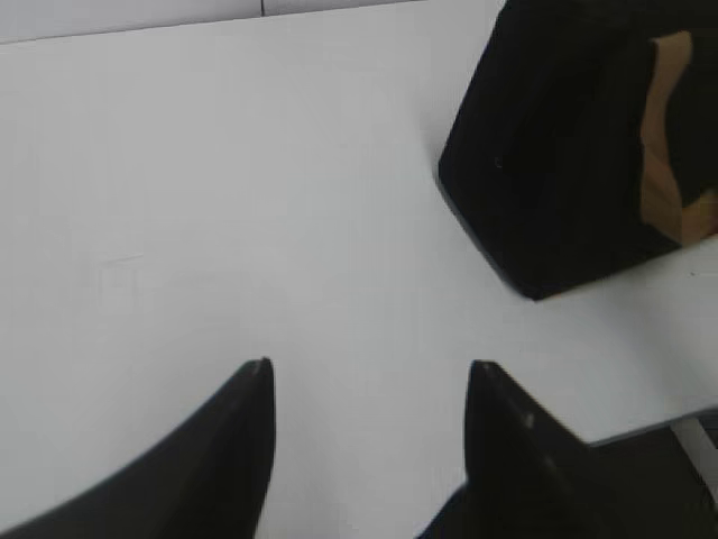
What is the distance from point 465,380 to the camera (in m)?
0.362

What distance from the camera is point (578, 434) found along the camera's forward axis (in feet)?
1.126

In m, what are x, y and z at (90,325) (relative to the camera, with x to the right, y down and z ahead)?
(-0.185, 0.051, 0.382)

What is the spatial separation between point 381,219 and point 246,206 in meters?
0.112

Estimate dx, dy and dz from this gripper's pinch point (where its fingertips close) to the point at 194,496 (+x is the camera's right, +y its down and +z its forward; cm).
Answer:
(-2.3, -0.1, -5.0)

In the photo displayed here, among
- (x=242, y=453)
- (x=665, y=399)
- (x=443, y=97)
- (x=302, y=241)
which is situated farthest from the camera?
(x=443, y=97)

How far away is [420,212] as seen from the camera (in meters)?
0.453

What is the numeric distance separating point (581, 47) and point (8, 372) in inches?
15.96

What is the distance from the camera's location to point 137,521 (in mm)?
64

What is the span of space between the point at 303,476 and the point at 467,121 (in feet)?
0.899

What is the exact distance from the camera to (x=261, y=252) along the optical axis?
42.5 centimetres

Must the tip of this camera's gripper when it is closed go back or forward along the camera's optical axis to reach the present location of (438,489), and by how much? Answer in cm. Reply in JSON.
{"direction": "forward", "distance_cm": 20.0}

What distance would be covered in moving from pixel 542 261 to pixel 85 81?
47.0cm

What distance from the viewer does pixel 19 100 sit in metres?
0.535

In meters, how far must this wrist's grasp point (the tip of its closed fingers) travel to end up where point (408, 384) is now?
0.247

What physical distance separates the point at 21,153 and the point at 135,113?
102mm

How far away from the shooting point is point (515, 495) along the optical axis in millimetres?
87

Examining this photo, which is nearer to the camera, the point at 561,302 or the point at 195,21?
the point at 561,302

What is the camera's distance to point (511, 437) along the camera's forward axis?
0.089 metres

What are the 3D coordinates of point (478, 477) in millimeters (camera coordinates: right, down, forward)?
(23, 44, 107)

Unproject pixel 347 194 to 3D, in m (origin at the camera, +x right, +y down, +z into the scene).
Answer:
(-0.010, -0.048, 0.464)

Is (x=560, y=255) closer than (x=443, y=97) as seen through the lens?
Yes

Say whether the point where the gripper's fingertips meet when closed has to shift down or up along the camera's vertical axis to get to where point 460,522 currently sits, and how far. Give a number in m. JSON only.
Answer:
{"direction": "down", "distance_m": 0.117}

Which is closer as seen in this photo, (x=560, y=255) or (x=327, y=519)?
(x=327, y=519)

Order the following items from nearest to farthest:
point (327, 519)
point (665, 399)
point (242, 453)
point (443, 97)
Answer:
point (242, 453)
point (327, 519)
point (665, 399)
point (443, 97)

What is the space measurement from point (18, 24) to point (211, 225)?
34.1 centimetres

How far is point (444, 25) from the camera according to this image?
63.4 centimetres
